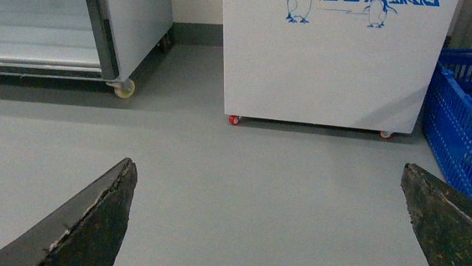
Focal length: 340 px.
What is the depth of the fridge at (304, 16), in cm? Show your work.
Real span ≈ 49.5 cm
Edges: (224, 16), (453, 16)
Span in pixels = 453 - 224 = 229 px
Distance from the camera = focal length * real span / span in pixels = 340 * 49.5 / 229 = 73.5 cm
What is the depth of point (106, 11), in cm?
85.2
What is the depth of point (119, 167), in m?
0.09
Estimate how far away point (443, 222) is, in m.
0.08
